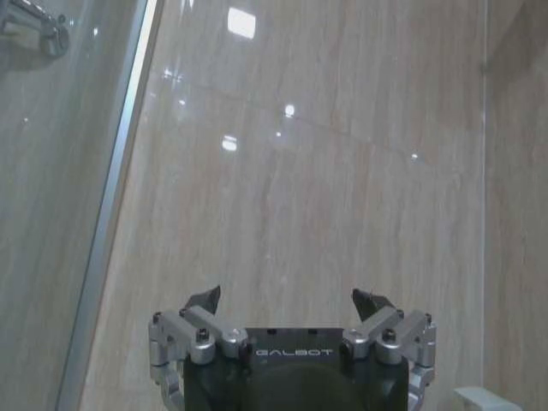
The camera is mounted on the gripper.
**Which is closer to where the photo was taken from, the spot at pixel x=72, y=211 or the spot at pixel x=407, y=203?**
spot at pixel x=72, y=211

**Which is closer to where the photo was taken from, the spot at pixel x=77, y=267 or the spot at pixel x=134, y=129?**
spot at pixel x=77, y=267

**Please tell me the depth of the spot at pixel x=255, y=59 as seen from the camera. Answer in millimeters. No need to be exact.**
801

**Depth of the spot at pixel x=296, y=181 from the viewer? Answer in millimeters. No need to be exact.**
773

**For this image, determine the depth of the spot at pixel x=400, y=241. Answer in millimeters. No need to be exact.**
807

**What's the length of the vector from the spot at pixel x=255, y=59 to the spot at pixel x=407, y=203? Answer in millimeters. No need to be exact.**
552

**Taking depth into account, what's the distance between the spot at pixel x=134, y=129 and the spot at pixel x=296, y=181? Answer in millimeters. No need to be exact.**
433

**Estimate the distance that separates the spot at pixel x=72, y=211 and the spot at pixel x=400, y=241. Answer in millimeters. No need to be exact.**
835

